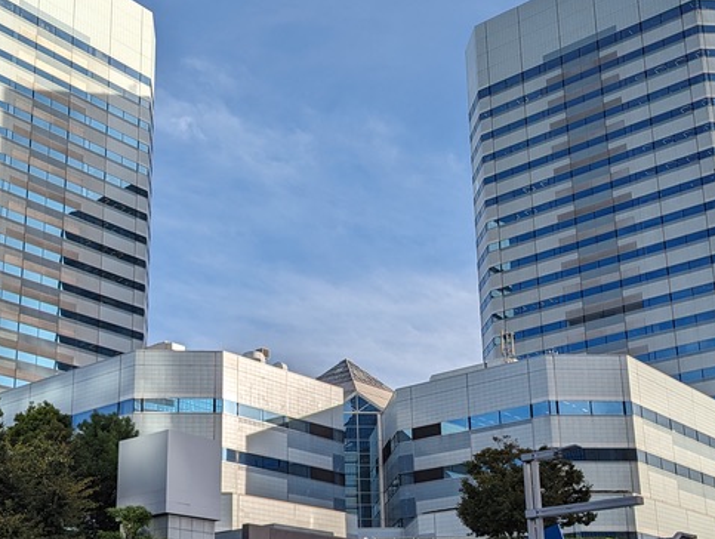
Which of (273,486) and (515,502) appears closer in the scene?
(515,502)

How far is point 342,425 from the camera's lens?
65452 millimetres

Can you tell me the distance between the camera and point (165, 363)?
57.1 m

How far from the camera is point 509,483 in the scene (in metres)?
39.7

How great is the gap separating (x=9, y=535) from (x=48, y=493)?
1.68m

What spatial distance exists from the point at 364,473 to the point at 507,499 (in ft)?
119

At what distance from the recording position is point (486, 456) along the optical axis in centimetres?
4185

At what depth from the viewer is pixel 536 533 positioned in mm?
24201

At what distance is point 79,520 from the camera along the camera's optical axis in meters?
29.9

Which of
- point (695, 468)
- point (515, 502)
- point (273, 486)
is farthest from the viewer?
point (695, 468)

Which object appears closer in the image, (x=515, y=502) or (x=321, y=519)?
(x=515, y=502)

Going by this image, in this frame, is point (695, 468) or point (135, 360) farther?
point (695, 468)

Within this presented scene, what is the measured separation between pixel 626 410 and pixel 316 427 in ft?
70.5

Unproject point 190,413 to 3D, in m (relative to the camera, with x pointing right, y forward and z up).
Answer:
(-9.39, 55.82, -8.16)

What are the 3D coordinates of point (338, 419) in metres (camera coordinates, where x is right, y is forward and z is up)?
(-1.26, 65.05, -9.87)

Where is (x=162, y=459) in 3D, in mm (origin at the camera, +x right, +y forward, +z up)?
(-6457, 32702, -6313)

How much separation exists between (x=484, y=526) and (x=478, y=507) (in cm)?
84

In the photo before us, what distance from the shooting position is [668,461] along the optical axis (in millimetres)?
70640

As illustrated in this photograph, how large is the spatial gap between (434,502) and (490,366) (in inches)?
410

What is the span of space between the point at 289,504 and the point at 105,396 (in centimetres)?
1250

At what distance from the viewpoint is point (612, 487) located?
65703 mm

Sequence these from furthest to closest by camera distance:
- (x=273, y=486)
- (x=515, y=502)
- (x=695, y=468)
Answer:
1. (x=695, y=468)
2. (x=273, y=486)
3. (x=515, y=502)

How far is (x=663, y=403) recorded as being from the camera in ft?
237
